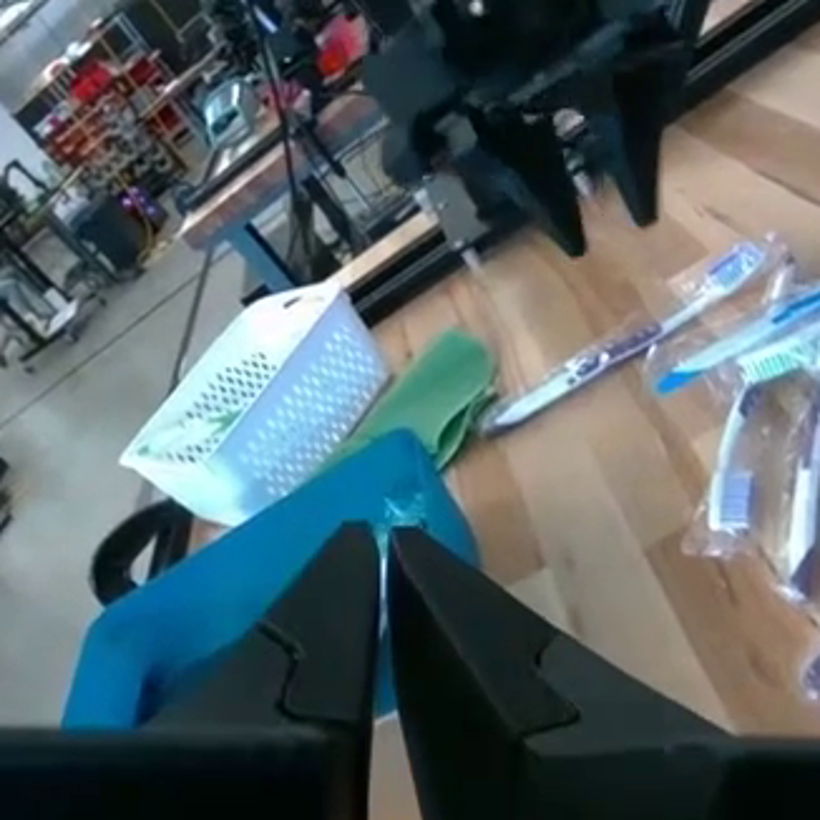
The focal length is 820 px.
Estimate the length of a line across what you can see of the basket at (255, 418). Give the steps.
Actual span: about 20.1 cm
Opposite edges: (184, 504), (349, 305)
Span in the image = sqrt((349 - 184)^2 + (504 - 305)^2) = 259 px
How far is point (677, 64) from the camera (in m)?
0.342
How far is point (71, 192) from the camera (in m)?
5.873
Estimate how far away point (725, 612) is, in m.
0.327
